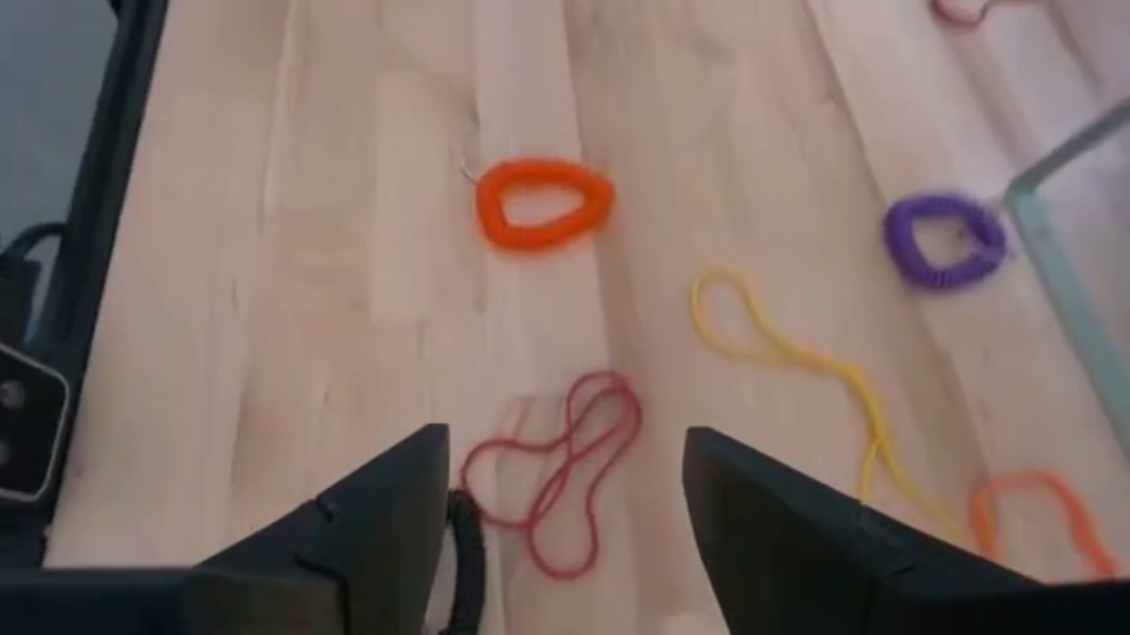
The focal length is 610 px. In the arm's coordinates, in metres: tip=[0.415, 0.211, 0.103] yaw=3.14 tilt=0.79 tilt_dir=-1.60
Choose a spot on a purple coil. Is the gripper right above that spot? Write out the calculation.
Purple coil: at (945, 240)
Going straight down, the gripper lands at: (539, 532)
Offset right in the picture ≈ 0.185 m
Offset up in the picture ≈ 0.128 m
Picture right, in the arm's axes = (cos(yaw), sin(yaw)) = (cos(3.14), sin(3.14)) = (-1.000, 0.002)
Picture up, in the arm's axes = (-sin(yaw), cos(yaw)) = (-0.002, -1.000)
Move = offset right * picture right + offset up * picture up = 0.185 * (-1.000, 0.002) + 0.128 * (-0.002, -1.000) = (-0.185, -0.128) m
Goal = tip + move = (0.415, 0.211) + (-0.185, -0.128) = (0.230, 0.083) m
Distance to move = sqrt((-0.185)^2 + (-0.128)^2) = 0.225 m
Lined up (within 0.02 m)? 0.225 >= 0.02, so no
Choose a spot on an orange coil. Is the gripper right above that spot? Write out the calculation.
Orange coil: at (543, 203)
Going straight down, the gripper lands at: (539, 532)
Offset right in the picture ≈ 0.003 m
Offset up in the picture ≈ 0.137 m
Picture right, in the arm's axes = (cos(yaw), sin(yaw)) = (cos(3.14), sin(3.14)) = (-1.000, 0.002)
Picture up, in the arm's axes = (-sin(yaw), cos(yaw)) = (-0.002, -1.000)
Move = offset right * picture right + offset up * picture up = 0.003 * (-1.000, 0.002) + 0.137 * (-0.002, -1.000) = (-0.003, -0.137) m
Goal = tip + move = (0.415, 0.211) + (-0.003, -0.137) = (0.412, 0.074) m
Distance to move = sqrt((-0.003)^2 + (-0.137)^2) = 0.137 m
Lined up (within 0.02 m)? 0.137 >= 0.02, so no
